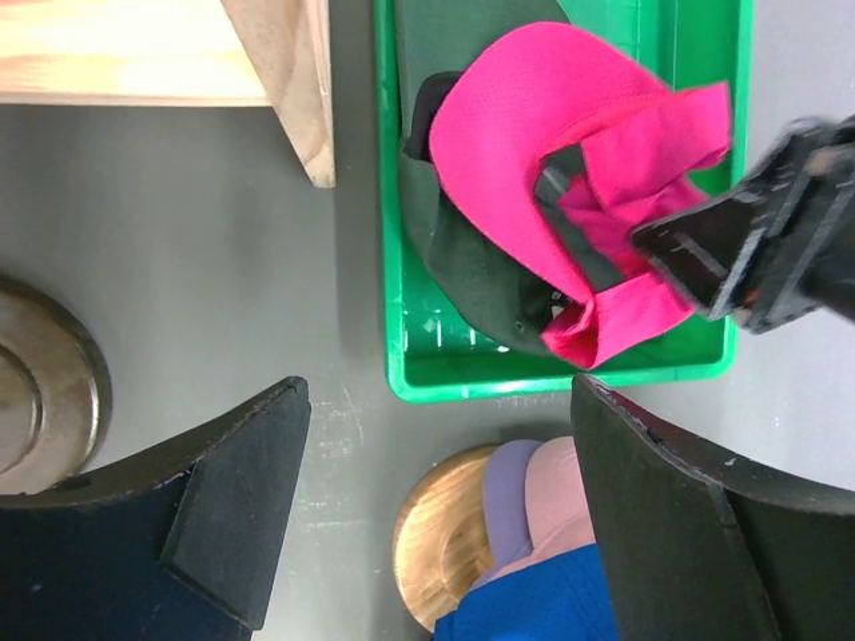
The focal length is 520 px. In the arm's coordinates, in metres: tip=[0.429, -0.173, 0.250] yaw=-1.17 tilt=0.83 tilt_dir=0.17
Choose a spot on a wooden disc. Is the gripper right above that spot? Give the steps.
Wooden disc: at (441, 546)
Going straight down, the gripper lands at: (365, 326)
Gap right in the picture ~ 0.051 m
Gap up in the picture ~ -0.162 m
Picture right, in the arm's axes = (cos(yaw), sin(yaw)) = (cos(-1.17), sin(-1.17)) = (0.390, -0.921)
Picture up, in the arm's axes = (-sin(yaw), cos(yaw)) = (0.921, 0.390)
Move = gap right * picture right + gap up * picture up = 0.051 * (0.390, -0.921) + (-0.162) * (0.921, 0.390) = (-0.129, -0.110) m
Target = tip + move = (0.429, -0.173) + (-0.129, -0.110) = (0.300, -0.283) m
Length of the move = sqrt((-0.129)**2 + (-0.110)**2) = 0.170 m
Lined up (within 0.02 m)? 0.170 >= 0.02, so no
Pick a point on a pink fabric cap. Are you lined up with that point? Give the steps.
Pink fabric cap: at (548, 87)
Going straight down, the gripper lands at: (365, 326)
Gap right in the picture ~ 0.115 m
Gap up in the picture ~ 0.156 m
Picture right, in the arm's axes = (cos(yaw), sin(yaw)) = (cos(-1.17), sin(-1.17)) = (0.390, -0.921)
Picture up, in the arm's axes = (-sin(yaw), cos(yaw)) = (0.921, 0.390)
Move = gap right * picture right + gap up * picture up = 0.115 * (0.390, -0.921) + 0.156 * (0.921, 0.390) = (0.189, -0.045) m
Target = tip + move = (0.429, -0.173) + (0.189, -0.045) = (0.618, -0.218) m
Length of the move = sqrt(0.189**2 + (-0.045)**2) = 0.194 m
Lined up (within 0.02 m)? 0.194 >= 0.02, so no
